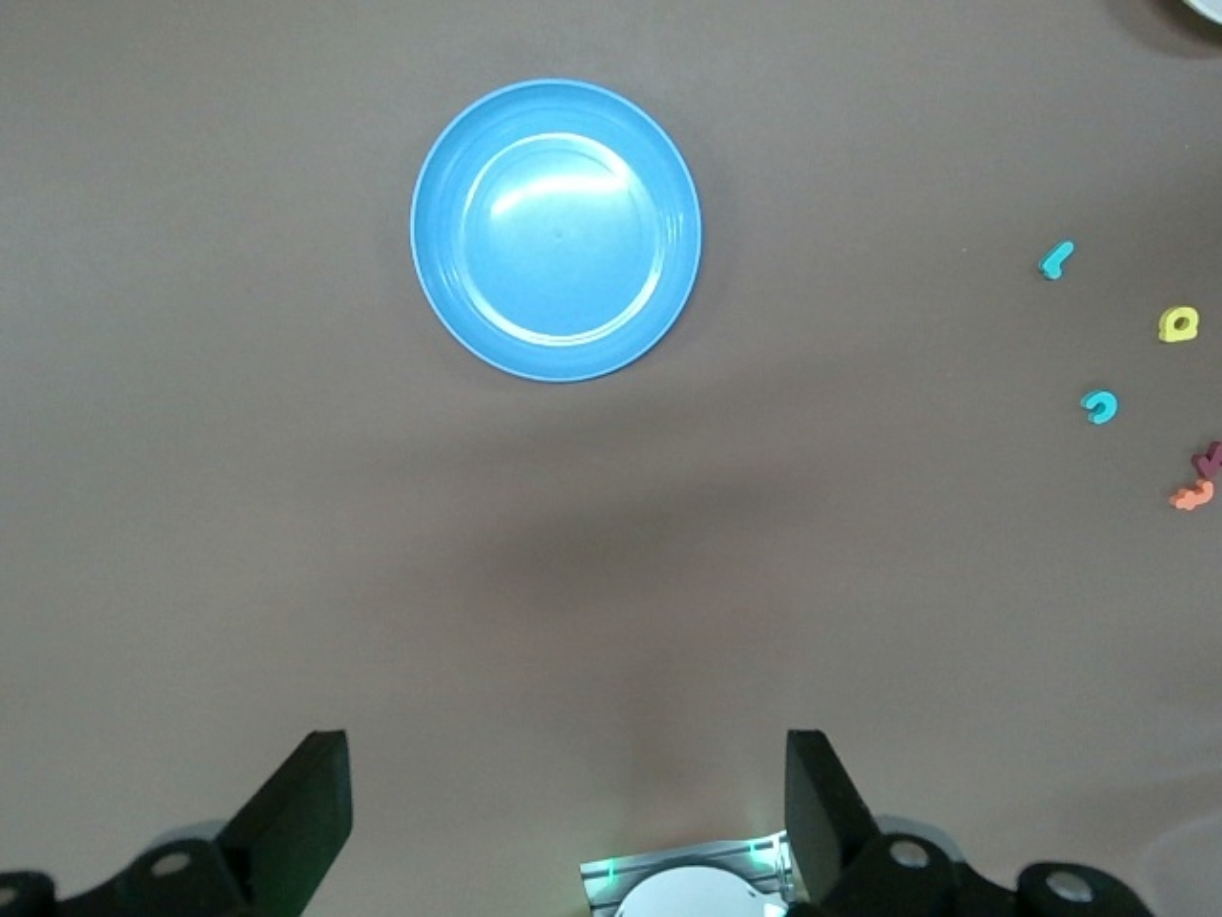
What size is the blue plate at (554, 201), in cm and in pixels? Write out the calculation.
True size ≈ 19.7 cm
Opposite edges: (555, 81), (555, 381)
Size in pixels = 381 − 81 = 300 px
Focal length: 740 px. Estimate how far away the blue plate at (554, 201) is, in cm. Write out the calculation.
Depth = focal length × true size / size in pixels = 740 × 19.7 / 300 = 48.6 cm
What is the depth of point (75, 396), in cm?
54.9
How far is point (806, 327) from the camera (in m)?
0.549
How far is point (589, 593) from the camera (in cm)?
60.4
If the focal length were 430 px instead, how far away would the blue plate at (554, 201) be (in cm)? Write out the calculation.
Depth = focal length × true size / size in pixels = 430 × 19.7 / 300 = 28.2 cm
